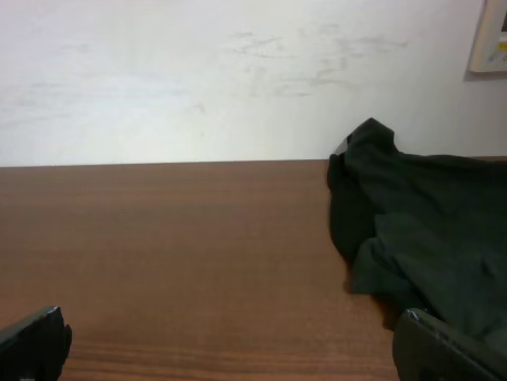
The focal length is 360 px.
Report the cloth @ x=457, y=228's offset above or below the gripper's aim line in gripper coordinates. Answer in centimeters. down by 12.3 cm
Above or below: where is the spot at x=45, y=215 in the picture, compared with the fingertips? above
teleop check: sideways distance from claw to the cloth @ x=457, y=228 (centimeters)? right by 24.9 cm
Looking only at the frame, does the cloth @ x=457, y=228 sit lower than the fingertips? no
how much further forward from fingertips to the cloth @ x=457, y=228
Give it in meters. 0.268 m
